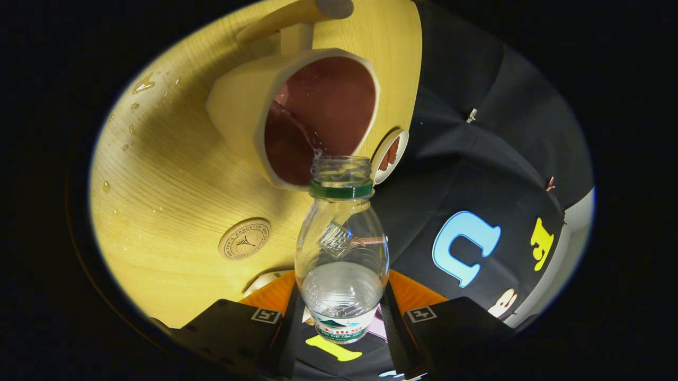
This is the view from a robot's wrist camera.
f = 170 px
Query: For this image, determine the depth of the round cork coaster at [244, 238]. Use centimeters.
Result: 21.9 cm
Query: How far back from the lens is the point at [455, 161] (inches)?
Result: 26.3 in
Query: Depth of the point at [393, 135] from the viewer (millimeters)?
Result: 459 mm
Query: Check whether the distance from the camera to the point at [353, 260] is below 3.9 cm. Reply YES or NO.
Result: NO
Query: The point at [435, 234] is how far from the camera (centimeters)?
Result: 56.2 cm
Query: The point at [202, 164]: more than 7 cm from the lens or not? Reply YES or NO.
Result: YES
